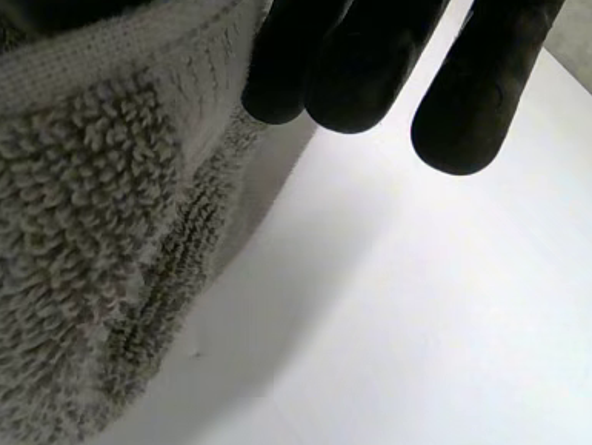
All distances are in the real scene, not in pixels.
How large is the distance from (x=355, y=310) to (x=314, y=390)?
0.042m

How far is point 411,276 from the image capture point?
28.6 centimetres

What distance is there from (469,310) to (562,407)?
0.063 metres

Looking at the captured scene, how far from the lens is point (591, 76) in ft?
1.950

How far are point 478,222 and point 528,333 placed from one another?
6.2 cm

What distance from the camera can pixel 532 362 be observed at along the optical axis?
30.5 cm

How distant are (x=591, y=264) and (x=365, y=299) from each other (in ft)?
0.648

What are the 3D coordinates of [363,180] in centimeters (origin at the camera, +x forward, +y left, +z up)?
(29.4, -3.2, 2.0)

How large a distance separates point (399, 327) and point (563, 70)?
42.5cm

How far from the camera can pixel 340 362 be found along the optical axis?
0.242 m

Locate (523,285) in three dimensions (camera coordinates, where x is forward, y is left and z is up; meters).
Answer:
(0.332, -0.121, -0.033)

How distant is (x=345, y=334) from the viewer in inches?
9.82

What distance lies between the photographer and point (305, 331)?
239mm

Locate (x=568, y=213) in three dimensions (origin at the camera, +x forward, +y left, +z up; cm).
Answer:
(40.9, -18.0, 0.7)

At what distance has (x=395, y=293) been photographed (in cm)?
27.6

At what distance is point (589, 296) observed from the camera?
365 mm

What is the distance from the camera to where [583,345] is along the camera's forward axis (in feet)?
1.098
